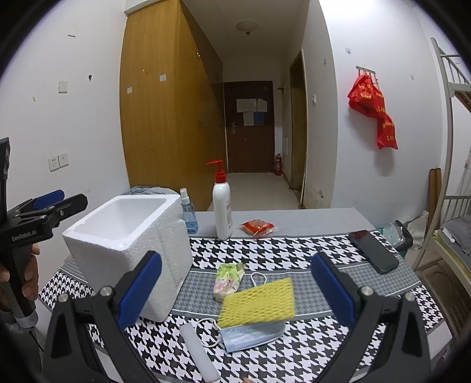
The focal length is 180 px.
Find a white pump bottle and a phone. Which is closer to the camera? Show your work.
White pump bottle: at (222, 206), depth ≈ 42.9 cm
Phone: at (373, 250), depth ≈ 33.7 cm
Comparison: 33.7 < 42.9
Answer: phone
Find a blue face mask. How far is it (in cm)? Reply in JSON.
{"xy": [253, 336], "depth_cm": 19.9}
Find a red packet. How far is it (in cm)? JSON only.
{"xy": [257, 227], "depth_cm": 47.0}
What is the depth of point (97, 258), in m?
0.187
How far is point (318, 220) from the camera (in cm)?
51.9
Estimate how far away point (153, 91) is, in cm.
121.4
